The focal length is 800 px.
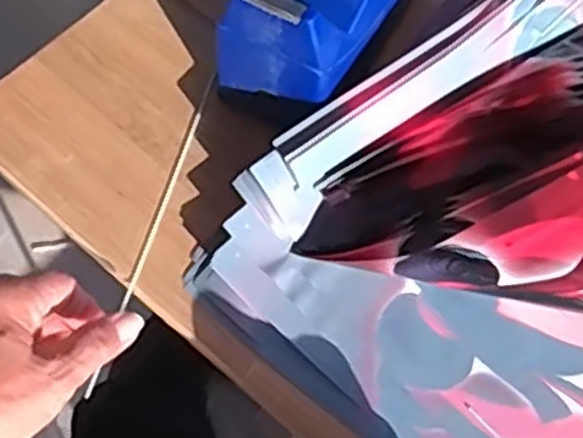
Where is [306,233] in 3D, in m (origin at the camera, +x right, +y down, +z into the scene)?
(0.008, 0.008, 0.435)

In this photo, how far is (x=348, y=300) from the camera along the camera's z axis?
0.427 m

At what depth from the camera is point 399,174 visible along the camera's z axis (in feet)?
1.418

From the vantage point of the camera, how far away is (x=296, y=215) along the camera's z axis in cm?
42.9

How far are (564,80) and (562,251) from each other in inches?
4.53

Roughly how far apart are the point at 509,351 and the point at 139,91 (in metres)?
0.258

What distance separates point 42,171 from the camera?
0.453 metres

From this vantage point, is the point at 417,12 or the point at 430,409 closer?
the point at 430,409

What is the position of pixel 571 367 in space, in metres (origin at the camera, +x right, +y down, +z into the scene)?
(0.147, 0.078, 0.416)

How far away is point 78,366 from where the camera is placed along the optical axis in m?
0.371

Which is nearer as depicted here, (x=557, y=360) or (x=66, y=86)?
(x=557, y=360)

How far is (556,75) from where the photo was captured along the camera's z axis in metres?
0.444

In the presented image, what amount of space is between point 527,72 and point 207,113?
0.611 feet

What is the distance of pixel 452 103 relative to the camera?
0.442m

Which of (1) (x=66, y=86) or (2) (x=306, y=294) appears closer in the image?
(2) (x=306, y=294)

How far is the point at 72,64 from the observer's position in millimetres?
490

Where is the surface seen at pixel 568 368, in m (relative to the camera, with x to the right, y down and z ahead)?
(0.145, 0.078, 0.416)

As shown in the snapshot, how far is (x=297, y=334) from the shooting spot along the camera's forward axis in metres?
0.414

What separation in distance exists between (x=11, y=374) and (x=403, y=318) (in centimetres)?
19.5

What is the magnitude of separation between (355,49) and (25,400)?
24.5 cm

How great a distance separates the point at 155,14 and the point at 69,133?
98 mm
